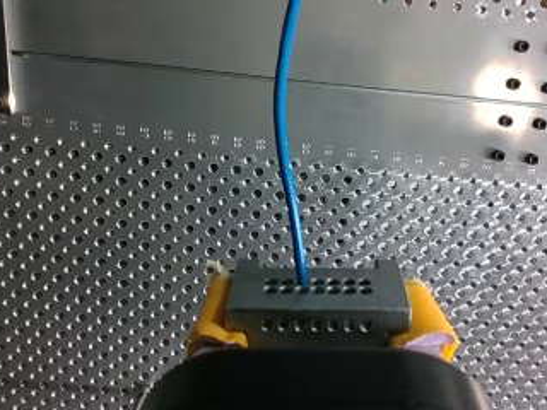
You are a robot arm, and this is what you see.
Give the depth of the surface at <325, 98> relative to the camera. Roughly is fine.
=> 44 cm
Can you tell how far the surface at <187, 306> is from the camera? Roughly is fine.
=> 50 cm
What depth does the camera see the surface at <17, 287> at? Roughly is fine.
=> 50 cm
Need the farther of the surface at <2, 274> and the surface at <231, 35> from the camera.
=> The surface at <2, 274>
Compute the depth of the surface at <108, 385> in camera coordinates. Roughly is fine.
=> 53 cm
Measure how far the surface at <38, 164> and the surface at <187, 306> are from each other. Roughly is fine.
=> 18 cm
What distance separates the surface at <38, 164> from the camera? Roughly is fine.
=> 47 cm
